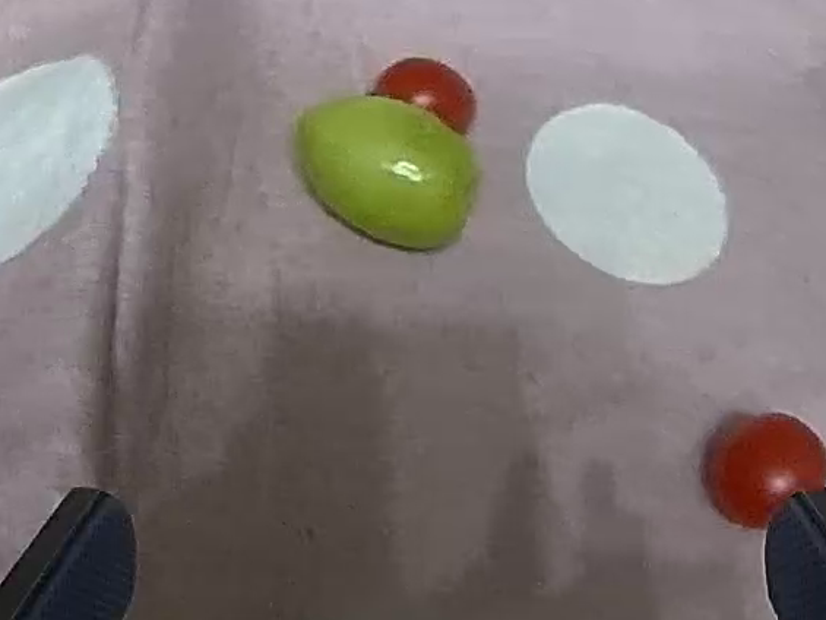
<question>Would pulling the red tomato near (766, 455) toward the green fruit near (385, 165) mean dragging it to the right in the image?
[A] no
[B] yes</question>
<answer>[A] no</answer>
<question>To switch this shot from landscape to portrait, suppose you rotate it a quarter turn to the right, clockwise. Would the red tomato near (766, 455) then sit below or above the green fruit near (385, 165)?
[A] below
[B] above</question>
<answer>[A] below</answer>
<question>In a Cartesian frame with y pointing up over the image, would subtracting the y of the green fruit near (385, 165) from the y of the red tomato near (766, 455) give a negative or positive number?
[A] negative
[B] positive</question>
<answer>[A] negative</answer>
